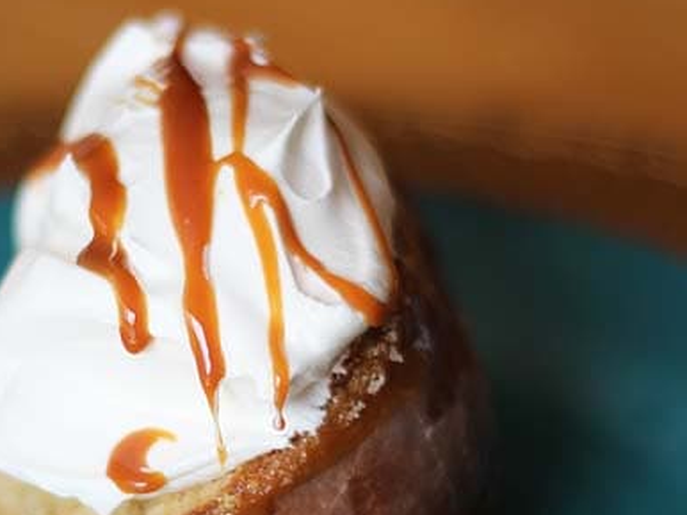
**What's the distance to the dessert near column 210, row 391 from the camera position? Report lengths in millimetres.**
384

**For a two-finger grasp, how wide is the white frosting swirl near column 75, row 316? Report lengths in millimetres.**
57

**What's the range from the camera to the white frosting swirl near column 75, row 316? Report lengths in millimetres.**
399

